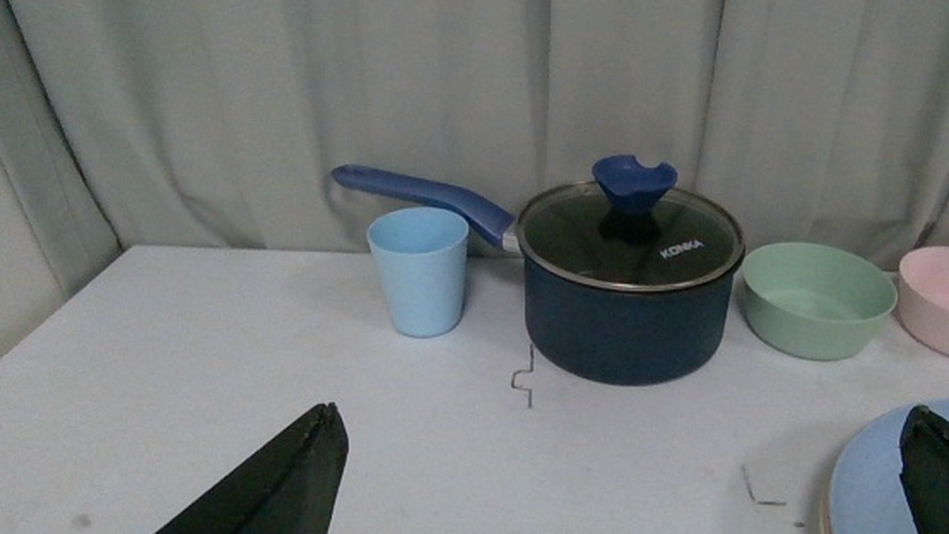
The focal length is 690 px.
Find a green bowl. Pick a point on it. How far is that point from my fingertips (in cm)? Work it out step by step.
Where the fingertips would meet: at (607, 410), depth ≈ 10.2 cm
Green bowl: at (818, 300), depth ≈ 59.3 cm
Ahead = object depth - fingertip depth = 59.3 - 10.2 = 49.1 cm
Right of the fingertips ≈ 22.7 cm
Down from the fingertips ≈ 0.8 cm
Distance = sqrt(ahead^2 + right^2 + down^2) = sqrt(49.1^2 + 22.7^2 + 0.8^2) = 54.1 cm
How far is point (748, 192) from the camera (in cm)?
58.4
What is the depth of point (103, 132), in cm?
57.3
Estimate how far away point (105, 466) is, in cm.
43.1
